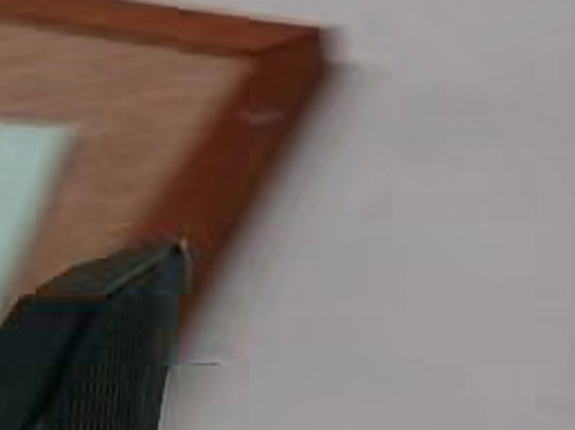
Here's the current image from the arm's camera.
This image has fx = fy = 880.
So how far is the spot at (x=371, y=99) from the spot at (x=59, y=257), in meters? 0.094 meters.
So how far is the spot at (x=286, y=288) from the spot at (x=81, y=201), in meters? 0.054 meters.
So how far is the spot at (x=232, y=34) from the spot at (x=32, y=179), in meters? 0.069 meters.
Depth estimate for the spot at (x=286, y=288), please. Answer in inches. 7.8 inches.
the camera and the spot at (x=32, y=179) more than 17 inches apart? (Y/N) N.
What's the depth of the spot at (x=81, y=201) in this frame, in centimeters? 21.2 centimeters.
